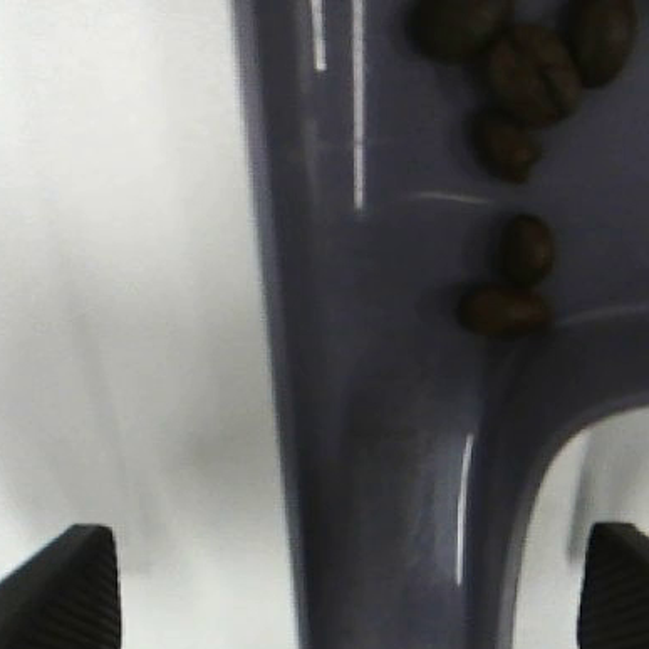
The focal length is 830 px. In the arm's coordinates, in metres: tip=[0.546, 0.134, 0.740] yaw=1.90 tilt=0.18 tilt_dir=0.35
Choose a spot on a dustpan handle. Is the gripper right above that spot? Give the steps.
Dustpan handle: at (389, 503)
Spot straight below the gripper: (348, 458)
Offset right in the image: about 0.008 m
Offset up in the image: about -0.009 m
Image right, in the arm's axes = (cos(yaw), sin(yaw)) = (cos(1.90), sin(1.90)) = (-0.323, 0.946)
Image up, in the arm's axes = (-sin(yaw), cos(yaw)) = (-0.946, -0.323)
Move = offset right * image right + offset up * image up = 0.008 * (-0.323, 0.946) + (-0.009) * (-0.946, -0.323) = (0.006, 0.010) m
New position = tip + move = (0.546, 0.134) + (0.006, 0.010) = (0.552, 0.144) m
Distance to move = sqrt(0.006^2 + 0.010^2) = 0.012 m
Lined up (within 0.02 m)? 0.012 < 0.02, so yes
